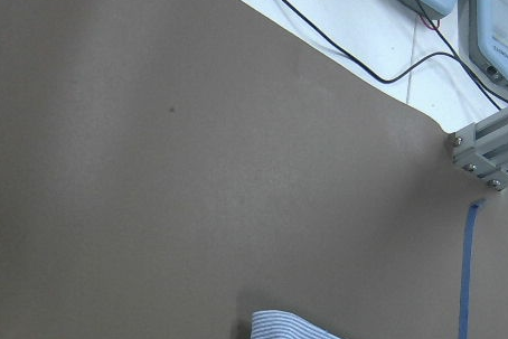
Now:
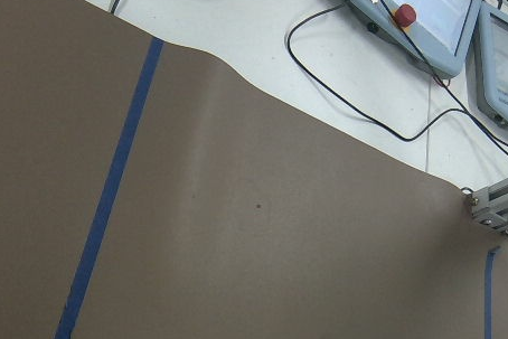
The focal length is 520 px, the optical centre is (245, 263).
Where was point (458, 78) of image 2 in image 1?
[448, 20]
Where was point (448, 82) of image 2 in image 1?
[437, 23]
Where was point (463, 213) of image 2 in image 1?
[443, 154]
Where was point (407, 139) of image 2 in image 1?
[385, 80]
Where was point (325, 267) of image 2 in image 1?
[258, 198]
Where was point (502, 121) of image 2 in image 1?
[496, 74]
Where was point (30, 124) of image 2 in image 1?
out of view
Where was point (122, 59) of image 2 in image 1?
out of view
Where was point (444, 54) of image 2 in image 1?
out of view
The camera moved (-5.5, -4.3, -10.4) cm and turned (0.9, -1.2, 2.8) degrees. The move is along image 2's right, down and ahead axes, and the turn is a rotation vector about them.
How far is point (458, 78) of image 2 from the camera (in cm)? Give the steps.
In image 1: (448, 20)
Lens distortion: small
Without the rotation = (448, 20) rotated by (-0.9, 1.2, -2.8) degrees = (447, 18)
Parallax in y = 18 - 78 = -60 px
Pixels from centre = 18 - 263 = -245 px
Depth = (focal length × move down - pixels from centre × move ahead) / parallax = (520 × (-4.3) - (-245) × (-10.4)) / (-60) = (-2236 - 2548) / (-60) = -4784 / (-60) = 79.7 cm
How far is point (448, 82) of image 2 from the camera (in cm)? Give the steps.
In image 1: (437, 23)
Lens distortion: small
Without the rotation = (437, 23) rotated by (-0.9, 1.2, -2.8) degrees = (436, 22)
Parallax in y = 22 - 82 = -60 px
Pixels from centre = 22 - 263 = -241 px
Depth = (focal length × move down - pixels from centre × move ahead) / parallax = (520 × (-4.3) - (-241) × (-10.4)) / (-60) = (-2236 - 2506.4) / (-60) = -4742.4 / (-60) = 79.0 cm
